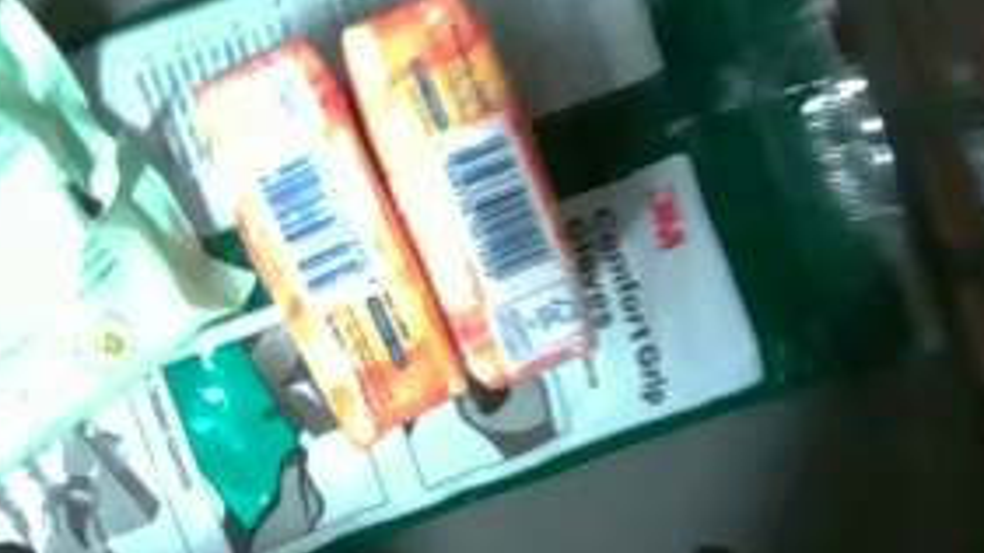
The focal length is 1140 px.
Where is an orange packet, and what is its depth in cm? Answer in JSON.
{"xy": [330, 257], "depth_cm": 21.1}
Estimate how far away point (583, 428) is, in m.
0.274
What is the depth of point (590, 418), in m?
0.274
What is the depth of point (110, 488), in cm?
26.2
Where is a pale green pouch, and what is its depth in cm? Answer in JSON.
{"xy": [5, 208], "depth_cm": 23.7}
